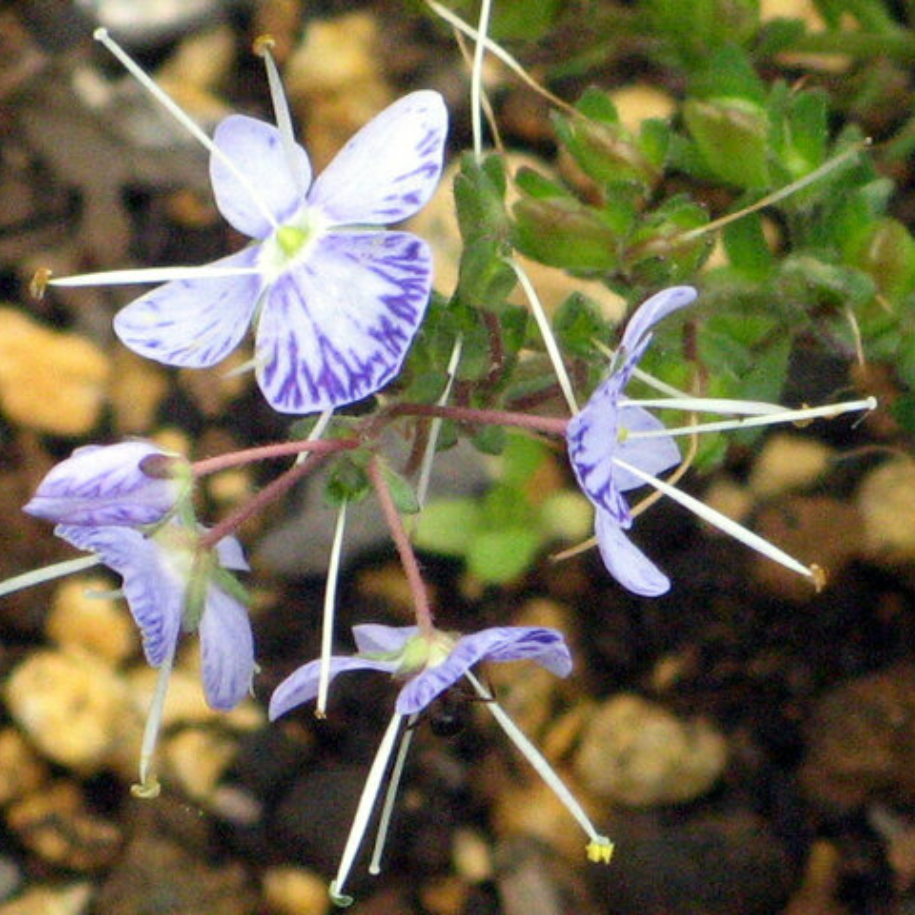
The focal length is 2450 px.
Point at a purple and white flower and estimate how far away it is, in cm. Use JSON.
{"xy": [300, 256], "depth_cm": 7.6}
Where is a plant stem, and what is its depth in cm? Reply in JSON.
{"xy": [487, 416], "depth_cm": 7.4}
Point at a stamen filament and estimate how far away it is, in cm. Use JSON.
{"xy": [761, 420], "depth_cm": 7.4}
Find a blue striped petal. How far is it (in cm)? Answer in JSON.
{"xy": [342, 319], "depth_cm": 7.3}
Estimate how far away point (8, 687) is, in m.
0.110
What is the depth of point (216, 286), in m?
0.078
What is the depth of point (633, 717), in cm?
10.7
